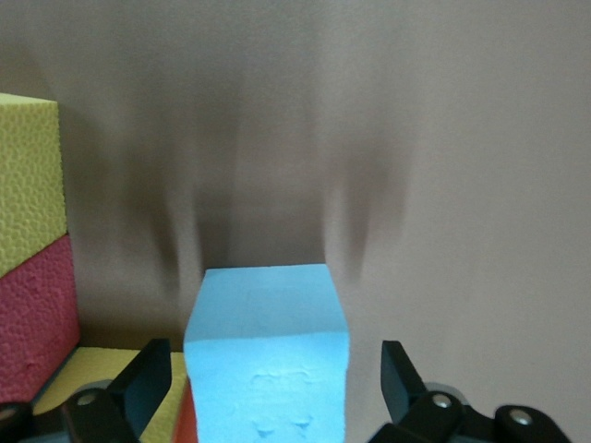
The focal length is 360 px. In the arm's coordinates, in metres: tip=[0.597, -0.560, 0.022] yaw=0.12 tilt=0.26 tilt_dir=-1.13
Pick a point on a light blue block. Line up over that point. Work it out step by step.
Light blue block: pixel (266, 361)
Spot straight below the gripper: (275, 360)
Offset right in the image ≈ -0.003 m
Offset up in the image ≈ 0.028 m
Image right, in the arm's axes = (cos(yaw), sin(yaw)) = (cos(0.12), sin(0.12)) = (0.993, 0.120)
Image up, in the arm's axes = (-sin(yaw), cos(yaw)) = (-0.120, 0.993)
Move = offset right * image right + offset up * image up = -0.003 * (0.993, 0.120) + 0.028 * (-0.120, 0.993) = (-0.006, 0.027) m
Target = tip + move = (0.597, -0.560) + (-0.006, 0.027) = (0.591, -0.533) m
Length of the move = sqrt((-0.006)^2 + 0.027^2) = 0.028 m
Lined up already (within 0.02 m)? 0.028 >= 0.02, so no
